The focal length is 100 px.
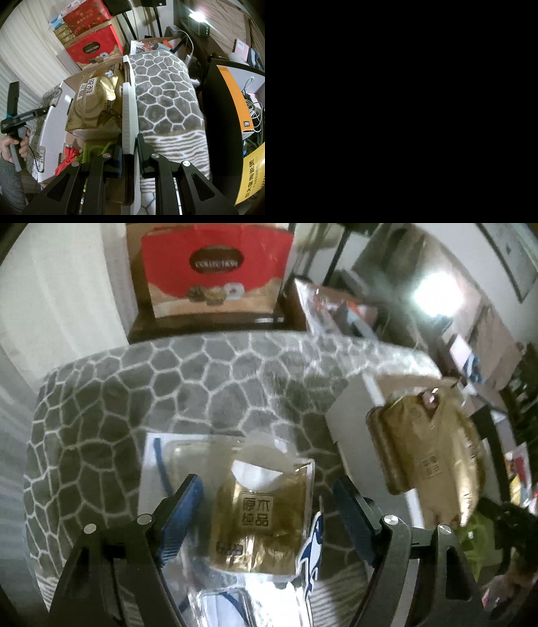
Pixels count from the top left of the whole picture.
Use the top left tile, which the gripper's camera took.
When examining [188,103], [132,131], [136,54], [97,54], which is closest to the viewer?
[132,131]

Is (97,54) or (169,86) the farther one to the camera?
(97,54)

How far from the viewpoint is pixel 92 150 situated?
146mm

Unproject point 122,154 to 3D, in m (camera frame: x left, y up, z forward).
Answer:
(0.007, -0.041, 0.086)

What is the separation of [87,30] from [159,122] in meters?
0.700

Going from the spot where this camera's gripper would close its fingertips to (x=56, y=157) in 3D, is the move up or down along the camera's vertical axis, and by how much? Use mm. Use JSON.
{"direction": "down", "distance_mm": 67}

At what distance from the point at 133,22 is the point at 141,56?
758 millimetres

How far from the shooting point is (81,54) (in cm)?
54.4

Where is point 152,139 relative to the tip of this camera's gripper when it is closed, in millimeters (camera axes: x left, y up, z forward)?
(-34, -10, 22)

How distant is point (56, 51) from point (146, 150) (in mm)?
835

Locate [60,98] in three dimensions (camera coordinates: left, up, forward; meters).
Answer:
(0.168, 0.028, 0.206)

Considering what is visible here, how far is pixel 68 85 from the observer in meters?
0.229

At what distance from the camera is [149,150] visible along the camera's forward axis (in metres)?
0.088

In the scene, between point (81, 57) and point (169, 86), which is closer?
point (169, 86)

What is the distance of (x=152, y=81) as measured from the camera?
20.8 centimetres

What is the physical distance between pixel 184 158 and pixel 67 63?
2.788ft

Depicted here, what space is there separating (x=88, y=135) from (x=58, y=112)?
0.112 meters

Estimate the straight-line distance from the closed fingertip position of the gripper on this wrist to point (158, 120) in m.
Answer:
0.060

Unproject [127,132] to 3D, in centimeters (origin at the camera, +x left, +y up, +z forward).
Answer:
(0.3, -2.3, 10.0)

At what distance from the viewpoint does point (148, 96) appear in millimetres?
194

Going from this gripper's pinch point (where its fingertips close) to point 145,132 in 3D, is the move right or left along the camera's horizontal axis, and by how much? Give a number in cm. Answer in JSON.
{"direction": "right", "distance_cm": 2.4}

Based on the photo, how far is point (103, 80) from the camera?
5.90 inches

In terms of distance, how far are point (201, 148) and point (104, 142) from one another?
0.157 metres

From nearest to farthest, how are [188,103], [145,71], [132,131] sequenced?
[132,131], [188,103], [145,71]

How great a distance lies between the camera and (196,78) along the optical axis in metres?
0.375

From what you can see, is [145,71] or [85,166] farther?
[145,71]

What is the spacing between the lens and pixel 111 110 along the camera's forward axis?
133 millimetres
